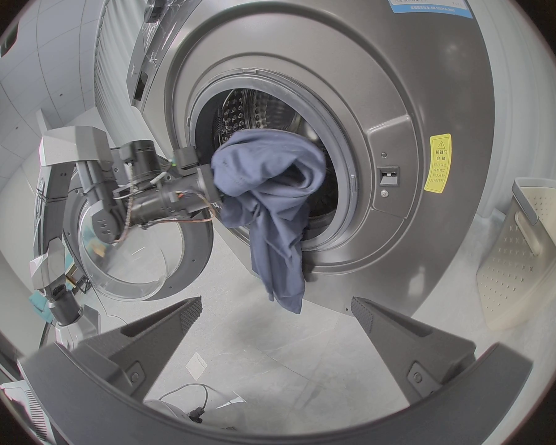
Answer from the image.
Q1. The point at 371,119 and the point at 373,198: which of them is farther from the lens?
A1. The point at 373,198

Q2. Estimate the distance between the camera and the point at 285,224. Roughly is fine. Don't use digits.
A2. Twenty-five centimetres

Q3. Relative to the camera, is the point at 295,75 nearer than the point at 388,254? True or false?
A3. True

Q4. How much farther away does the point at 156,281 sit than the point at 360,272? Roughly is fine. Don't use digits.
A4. Thirteen centimetres

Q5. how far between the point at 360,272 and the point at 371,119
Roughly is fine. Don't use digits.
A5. Twenty-four centimetres

